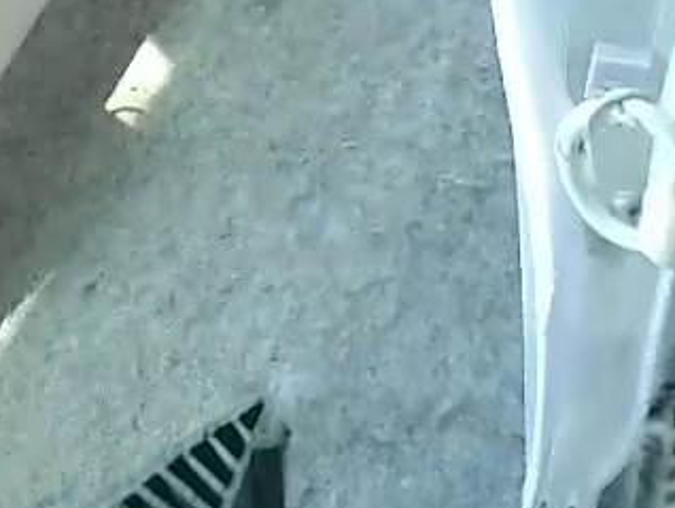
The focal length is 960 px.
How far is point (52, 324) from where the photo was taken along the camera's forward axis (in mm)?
441

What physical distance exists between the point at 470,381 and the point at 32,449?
19.9 centimetres

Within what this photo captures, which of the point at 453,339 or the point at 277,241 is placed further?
the point at 277,241

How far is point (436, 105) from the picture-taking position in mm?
396

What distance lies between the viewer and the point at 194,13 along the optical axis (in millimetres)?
478

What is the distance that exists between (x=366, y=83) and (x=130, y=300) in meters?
0.141

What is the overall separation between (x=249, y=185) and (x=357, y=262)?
2.71 inches

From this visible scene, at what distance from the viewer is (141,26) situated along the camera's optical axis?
492mm

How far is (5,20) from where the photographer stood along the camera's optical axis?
0.546m

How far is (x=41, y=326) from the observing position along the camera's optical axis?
0.443 m

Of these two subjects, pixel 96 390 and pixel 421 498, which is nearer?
pixel 421 498

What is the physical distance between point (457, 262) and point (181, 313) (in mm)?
123

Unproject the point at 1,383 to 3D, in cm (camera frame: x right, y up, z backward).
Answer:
(-15.5, -6.0, -44.0)

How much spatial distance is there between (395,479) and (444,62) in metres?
0.172

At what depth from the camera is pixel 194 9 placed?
480 millimetres

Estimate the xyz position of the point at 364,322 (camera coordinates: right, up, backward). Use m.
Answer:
(0.010, -0.026, -0.373)

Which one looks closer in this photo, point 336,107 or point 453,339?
point 453,339

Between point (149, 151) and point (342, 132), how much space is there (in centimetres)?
10.2

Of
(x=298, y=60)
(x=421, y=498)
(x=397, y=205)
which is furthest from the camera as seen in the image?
(x=298, y=60)

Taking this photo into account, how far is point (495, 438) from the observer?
0.335 m

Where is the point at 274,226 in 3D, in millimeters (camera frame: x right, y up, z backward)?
(-27, 12, -408)

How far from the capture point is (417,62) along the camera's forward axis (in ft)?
1.341

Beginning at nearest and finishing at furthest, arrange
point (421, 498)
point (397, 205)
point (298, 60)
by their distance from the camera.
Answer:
1. point (421, 498)
2. point (397, 205)
3. point (298, 60)
